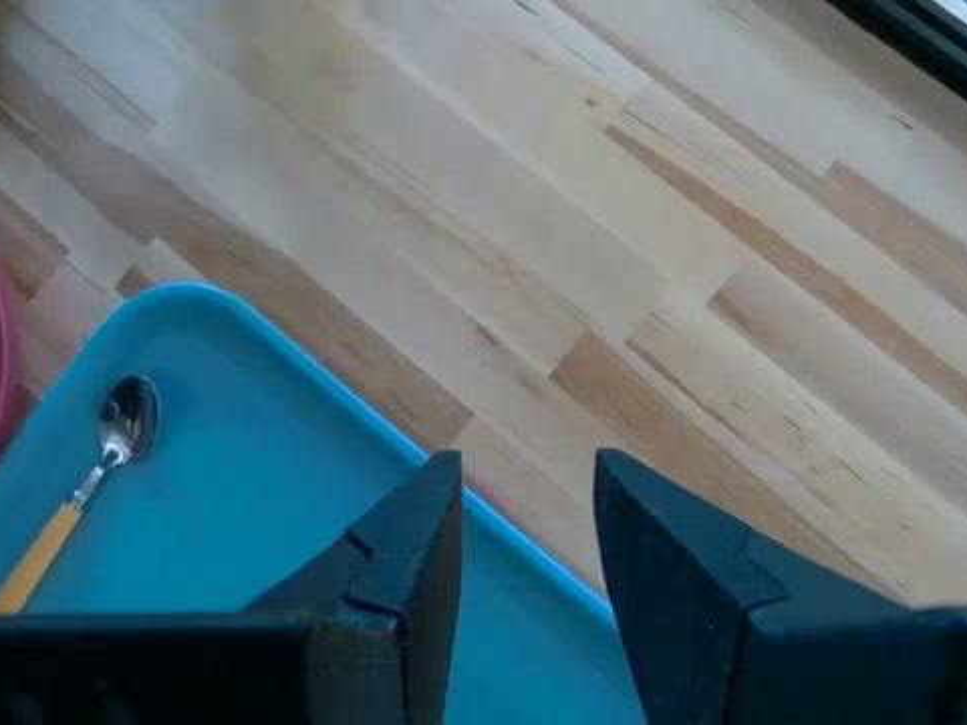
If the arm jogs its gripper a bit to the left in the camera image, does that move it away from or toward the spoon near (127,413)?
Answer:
toward
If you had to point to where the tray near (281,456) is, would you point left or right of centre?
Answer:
left
